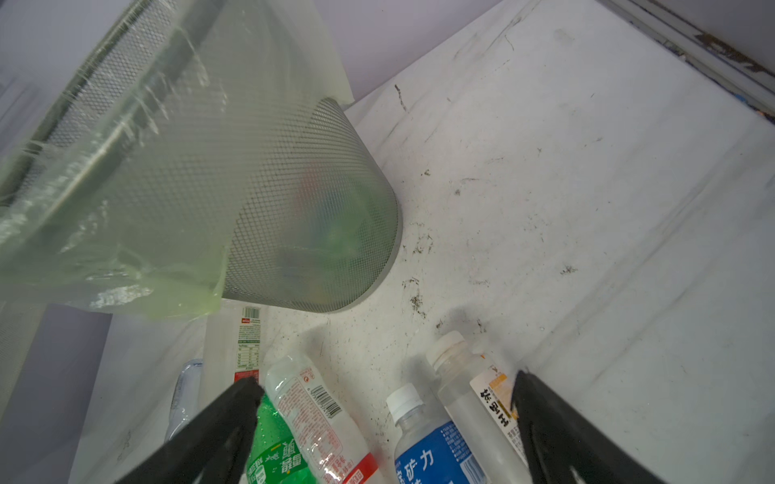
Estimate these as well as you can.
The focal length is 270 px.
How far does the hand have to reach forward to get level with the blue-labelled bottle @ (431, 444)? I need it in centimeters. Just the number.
6.1
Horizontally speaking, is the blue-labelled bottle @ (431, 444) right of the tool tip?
yes
